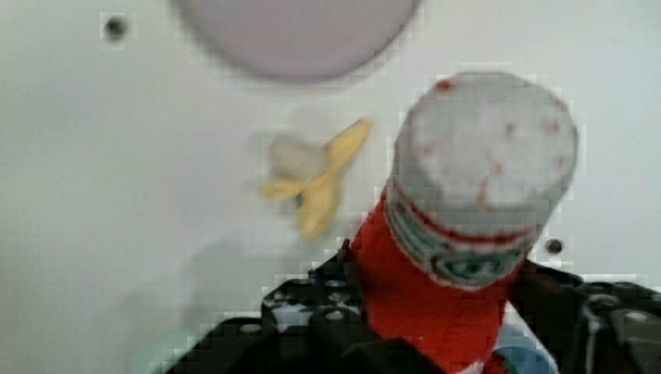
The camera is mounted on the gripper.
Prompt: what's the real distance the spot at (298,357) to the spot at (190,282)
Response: 0.370 metres.

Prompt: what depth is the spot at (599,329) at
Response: 0.115 metres.

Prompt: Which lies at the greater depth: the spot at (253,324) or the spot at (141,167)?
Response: The spot at (141,167).

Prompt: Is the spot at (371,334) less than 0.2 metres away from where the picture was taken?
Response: Yes.

